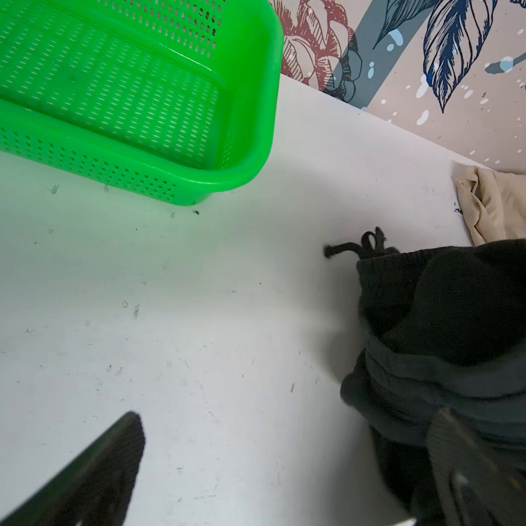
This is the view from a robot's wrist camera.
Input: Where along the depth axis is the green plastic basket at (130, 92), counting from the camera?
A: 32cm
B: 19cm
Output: A
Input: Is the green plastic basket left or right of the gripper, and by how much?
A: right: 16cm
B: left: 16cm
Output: B
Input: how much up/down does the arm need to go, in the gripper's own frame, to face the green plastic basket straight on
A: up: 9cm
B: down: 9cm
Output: A
